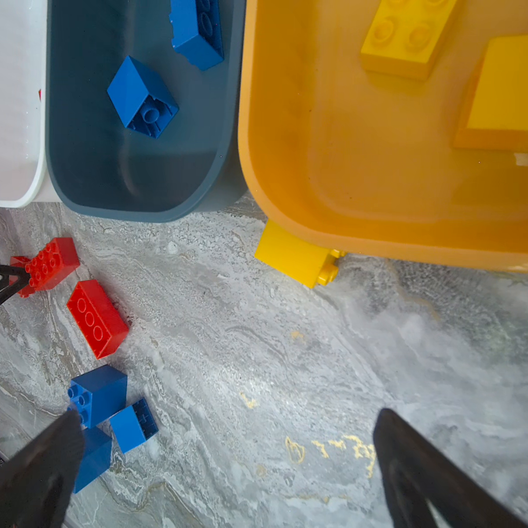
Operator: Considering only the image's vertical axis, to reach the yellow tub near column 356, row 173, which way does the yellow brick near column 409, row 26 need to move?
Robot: down
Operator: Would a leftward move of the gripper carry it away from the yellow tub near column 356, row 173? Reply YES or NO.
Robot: YES
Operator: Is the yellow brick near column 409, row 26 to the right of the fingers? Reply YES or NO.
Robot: YES
